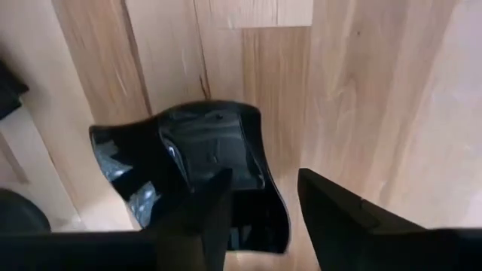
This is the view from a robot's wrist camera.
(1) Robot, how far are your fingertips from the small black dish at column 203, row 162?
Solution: 3.5cm
